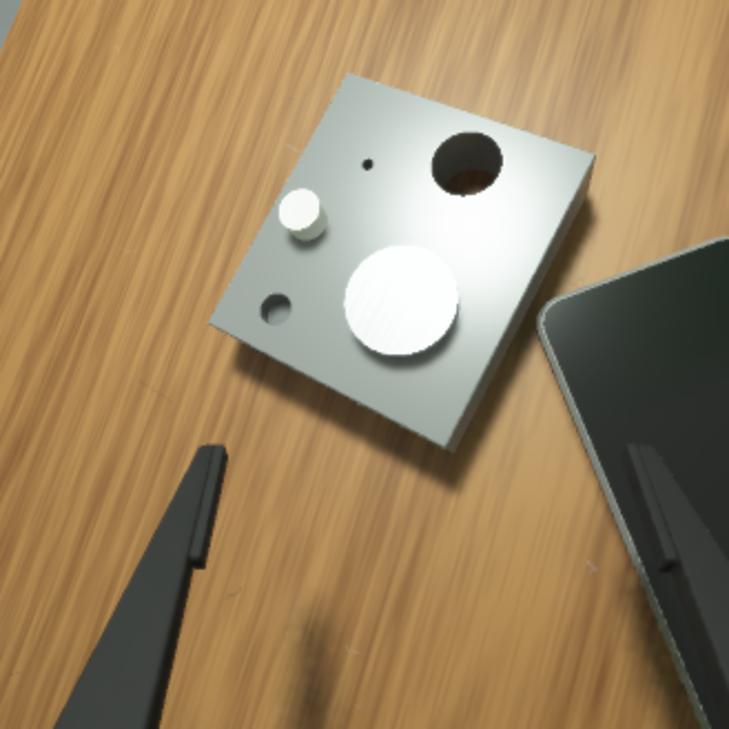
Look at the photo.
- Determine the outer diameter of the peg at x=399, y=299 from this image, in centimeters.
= 3.6
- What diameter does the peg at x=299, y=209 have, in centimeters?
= 1.5
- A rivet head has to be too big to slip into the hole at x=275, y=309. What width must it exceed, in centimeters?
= 1.2
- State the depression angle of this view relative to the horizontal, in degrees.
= 71
